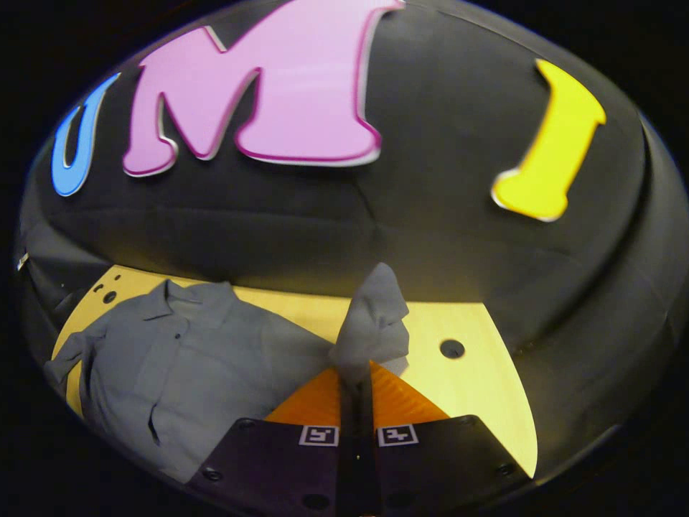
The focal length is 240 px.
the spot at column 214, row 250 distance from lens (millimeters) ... 318
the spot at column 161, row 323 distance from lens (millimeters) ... 256
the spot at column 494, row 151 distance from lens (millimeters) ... 173
